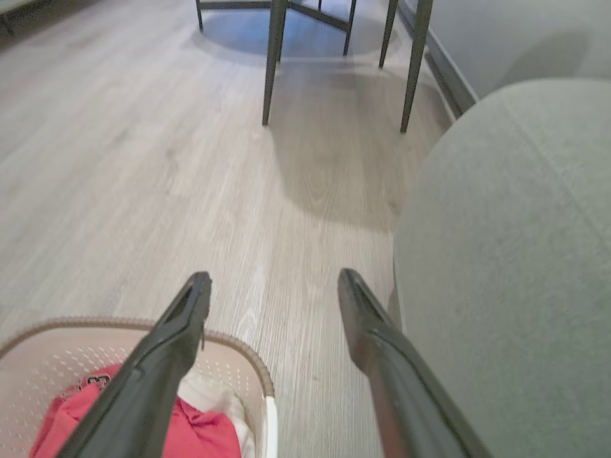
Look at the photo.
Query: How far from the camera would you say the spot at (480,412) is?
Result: 22.6 centimetres or so.
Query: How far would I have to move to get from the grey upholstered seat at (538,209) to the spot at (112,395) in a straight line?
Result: I get 27.0 centimetres.
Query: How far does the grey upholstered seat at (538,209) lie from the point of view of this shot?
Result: Maybe 23.4 centimetres.
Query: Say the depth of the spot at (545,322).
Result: Estimated at 19.9 centimetres.
